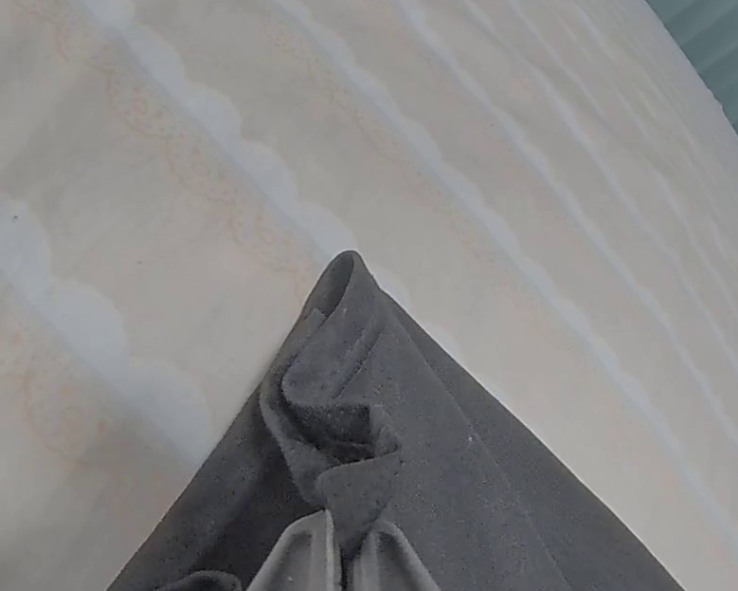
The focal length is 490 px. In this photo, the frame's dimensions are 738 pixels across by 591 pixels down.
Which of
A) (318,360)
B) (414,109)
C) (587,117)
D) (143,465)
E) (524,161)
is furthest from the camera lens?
(587,117)

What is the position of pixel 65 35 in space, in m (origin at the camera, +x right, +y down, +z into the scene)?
(-0.098, -0.084, 0.130)

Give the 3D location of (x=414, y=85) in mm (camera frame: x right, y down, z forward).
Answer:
(23, -103, 229)

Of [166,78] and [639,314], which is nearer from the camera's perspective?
[166,78]

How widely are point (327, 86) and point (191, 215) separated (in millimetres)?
90

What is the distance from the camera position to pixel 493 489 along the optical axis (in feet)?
0.55

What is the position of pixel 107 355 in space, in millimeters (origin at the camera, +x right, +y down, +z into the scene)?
(-65, 15, 112)

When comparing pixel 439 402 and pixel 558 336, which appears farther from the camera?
pixel 558 336

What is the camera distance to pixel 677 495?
24.7 cm

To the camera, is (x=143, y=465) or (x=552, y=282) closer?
(x=143, y=465)

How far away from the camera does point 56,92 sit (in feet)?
0.41

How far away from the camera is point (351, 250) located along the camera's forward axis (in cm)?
17.0

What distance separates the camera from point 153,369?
4.65 inches

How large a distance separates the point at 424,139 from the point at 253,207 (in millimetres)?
100

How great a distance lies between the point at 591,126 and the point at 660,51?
611 mm

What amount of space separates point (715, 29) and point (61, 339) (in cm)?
170.2

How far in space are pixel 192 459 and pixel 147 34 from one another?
0.463 feet

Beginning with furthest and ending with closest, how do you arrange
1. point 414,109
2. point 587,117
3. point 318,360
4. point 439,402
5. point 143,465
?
point 587,117 → point 414,109 → point 439,402 → point 318,360 → point 143,465

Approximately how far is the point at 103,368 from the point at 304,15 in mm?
174

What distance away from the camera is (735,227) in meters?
0.57

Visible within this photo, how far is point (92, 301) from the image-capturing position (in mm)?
114

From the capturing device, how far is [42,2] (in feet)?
0.42

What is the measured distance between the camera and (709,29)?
1.16 m
